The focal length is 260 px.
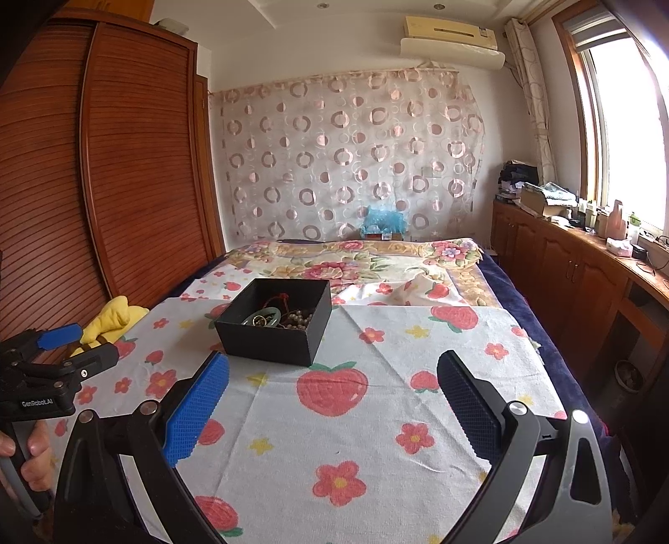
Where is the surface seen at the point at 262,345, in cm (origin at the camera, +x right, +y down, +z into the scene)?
(-8.7, 7.8, 30.0)

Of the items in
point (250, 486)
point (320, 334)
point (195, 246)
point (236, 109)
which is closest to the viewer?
point (250, 486)

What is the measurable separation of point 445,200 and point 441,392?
200.7cm

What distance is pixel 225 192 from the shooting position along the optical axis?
216.1 centimetres

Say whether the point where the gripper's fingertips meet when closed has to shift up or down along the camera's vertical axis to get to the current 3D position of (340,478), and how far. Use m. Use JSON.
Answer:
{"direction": "down", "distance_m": 0.129}

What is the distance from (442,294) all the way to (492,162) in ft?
5.604

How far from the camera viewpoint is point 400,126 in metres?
1.728

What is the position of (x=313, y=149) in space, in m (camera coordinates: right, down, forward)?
(-0.166, -1.082, 1.911)

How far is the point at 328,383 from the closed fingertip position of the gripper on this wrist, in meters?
0.166

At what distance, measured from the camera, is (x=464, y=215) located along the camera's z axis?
1.921 m

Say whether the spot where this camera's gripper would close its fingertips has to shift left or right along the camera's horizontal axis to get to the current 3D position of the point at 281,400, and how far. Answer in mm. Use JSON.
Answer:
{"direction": "left", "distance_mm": 58}

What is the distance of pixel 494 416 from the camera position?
6.0 centimetres

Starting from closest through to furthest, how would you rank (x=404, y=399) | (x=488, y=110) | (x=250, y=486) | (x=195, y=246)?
1. (x=250, y=486)
2. (x=404, y=399)
3. (x=195, y=246)
4. (x=488, y=110)

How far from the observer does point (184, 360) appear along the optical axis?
12.36 inches

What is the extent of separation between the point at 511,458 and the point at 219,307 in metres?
0.482

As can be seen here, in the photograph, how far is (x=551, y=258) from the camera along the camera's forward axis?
43.45 inches

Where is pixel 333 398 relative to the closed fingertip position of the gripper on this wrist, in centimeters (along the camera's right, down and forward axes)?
(-0.1, 8.7, 12.7)

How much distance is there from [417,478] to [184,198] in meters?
1.411

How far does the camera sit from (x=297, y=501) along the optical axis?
0.495ft

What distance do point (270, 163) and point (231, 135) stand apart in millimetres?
494

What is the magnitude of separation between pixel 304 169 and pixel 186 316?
1864mm

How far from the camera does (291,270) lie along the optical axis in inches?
50.31

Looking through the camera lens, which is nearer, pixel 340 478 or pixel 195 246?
pixel 340 478

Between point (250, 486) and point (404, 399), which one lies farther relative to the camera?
point (404, 399)

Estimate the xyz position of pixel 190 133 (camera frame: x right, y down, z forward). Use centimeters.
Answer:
(-76.7, -79.6, 105.9)

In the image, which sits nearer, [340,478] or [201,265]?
[340,478]

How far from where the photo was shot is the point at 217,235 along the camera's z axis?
7.411 ft
